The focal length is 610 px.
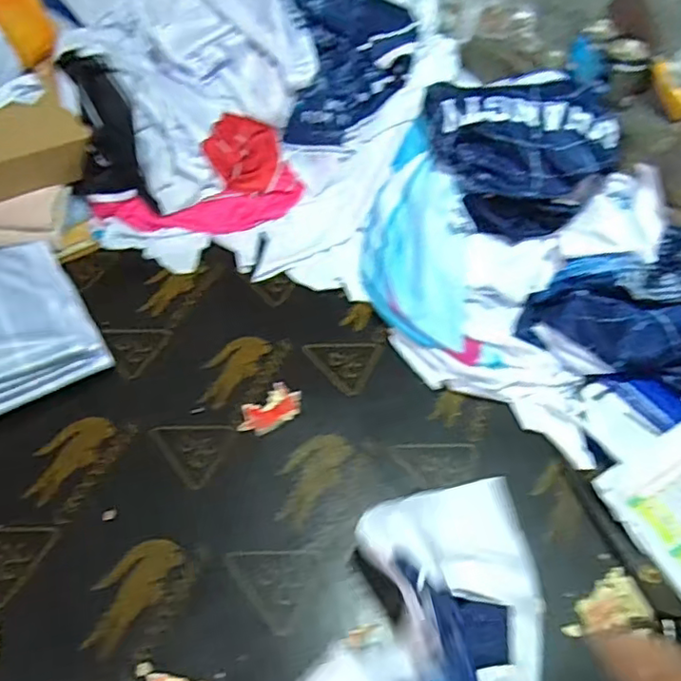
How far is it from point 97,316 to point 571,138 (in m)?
0.600

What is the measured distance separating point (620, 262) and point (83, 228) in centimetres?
66.9

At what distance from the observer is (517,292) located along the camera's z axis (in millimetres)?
730

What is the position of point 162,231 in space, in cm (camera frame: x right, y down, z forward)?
(-24.8, -15.2, 84.9)

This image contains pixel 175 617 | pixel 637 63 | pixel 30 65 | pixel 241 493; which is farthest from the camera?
pixel 30 65

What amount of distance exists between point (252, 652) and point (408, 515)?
7.15 inches

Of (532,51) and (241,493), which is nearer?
(241,493)

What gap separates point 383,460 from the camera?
63.2cm

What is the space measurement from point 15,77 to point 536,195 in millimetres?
657

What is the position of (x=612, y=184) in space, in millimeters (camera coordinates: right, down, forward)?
(330, -189, 737)

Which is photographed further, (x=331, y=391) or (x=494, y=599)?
(x=331, y=391)

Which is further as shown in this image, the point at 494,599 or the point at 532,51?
the point at 532,51

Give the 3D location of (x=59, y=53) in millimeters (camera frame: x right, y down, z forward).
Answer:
(-367, -375, 796)

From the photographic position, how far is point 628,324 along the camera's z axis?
25.47 inches

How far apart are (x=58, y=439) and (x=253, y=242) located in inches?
13.97

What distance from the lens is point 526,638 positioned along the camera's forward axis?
528 mm

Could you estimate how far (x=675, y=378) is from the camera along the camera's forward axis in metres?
0.661

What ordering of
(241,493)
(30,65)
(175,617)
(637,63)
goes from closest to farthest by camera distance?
(175,617)
(241,493)
(637,63)
(30,65)

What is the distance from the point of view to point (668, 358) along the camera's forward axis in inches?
25.63

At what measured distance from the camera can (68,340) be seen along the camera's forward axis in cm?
69.3

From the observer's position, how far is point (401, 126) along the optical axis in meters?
0.802

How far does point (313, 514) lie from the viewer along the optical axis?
23.43 inches
